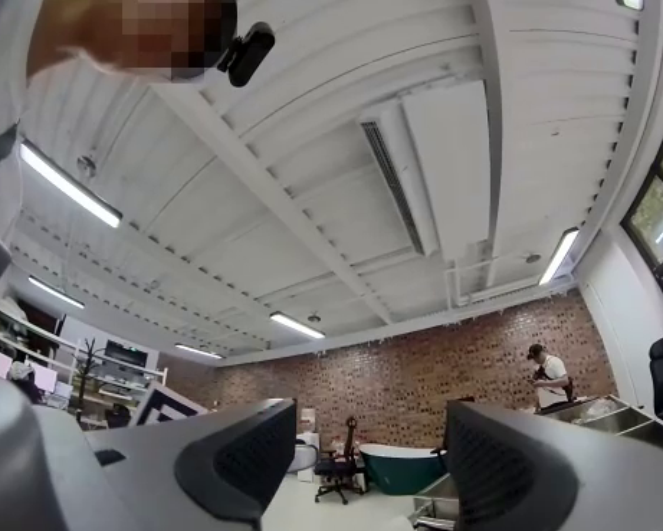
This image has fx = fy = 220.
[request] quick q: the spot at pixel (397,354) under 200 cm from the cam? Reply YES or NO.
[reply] NO
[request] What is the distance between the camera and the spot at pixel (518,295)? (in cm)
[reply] 283.2 cm
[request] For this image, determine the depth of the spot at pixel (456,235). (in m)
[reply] 1.770 m
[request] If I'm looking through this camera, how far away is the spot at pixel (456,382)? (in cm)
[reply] 287.2 cm
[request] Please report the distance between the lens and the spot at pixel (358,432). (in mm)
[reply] 3283 mm
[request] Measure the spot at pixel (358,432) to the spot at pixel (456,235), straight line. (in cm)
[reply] 372.7 cm
